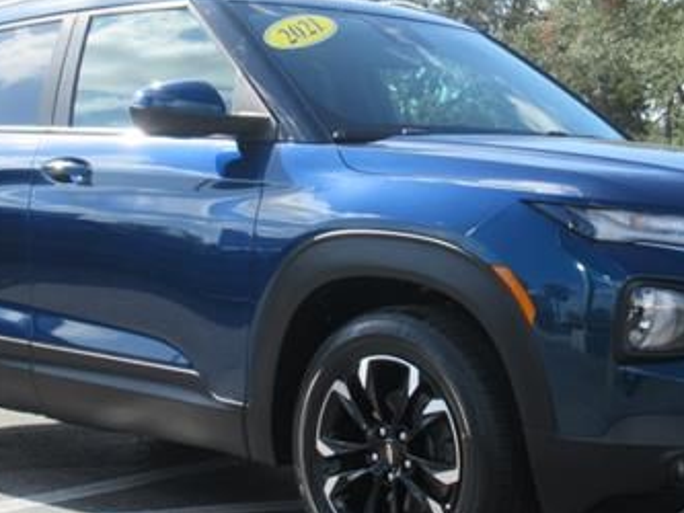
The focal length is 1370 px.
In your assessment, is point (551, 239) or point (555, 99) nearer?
point (551, 239)

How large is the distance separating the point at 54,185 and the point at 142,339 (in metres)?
0.70

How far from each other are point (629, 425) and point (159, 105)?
5.62 feet

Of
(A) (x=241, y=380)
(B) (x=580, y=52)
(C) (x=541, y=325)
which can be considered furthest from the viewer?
(B) (x=580, y=52)

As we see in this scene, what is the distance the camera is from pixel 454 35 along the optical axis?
17.7ft

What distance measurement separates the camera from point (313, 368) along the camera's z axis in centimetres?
408

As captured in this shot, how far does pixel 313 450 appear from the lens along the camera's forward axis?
4098 millimetres

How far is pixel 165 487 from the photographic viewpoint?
215 inches

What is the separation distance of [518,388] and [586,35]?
120 feet

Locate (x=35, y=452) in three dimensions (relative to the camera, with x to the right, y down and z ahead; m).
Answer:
(-1.37, 0.88, 6.21)

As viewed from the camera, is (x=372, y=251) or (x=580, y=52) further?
(x=580, y=52)

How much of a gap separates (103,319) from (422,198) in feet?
4.52

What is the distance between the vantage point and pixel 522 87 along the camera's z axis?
17.0 feet

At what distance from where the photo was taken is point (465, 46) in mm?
5318

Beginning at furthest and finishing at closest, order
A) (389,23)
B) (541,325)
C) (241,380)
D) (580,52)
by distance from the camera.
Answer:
(580,52) → (389,23) → (241,380) → (541,325)

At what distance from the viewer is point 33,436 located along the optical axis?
6606 mm

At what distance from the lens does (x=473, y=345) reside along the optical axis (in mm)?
3772

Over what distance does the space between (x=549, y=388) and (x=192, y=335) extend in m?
1.31

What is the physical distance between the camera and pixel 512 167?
3.75 m

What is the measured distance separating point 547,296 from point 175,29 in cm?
192

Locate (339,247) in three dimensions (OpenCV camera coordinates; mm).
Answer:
(-6, -27, 3941)

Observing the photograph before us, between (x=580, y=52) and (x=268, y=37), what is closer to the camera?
(x=268, y=37)

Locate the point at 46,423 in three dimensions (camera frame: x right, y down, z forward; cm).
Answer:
(-148, 84, 694)
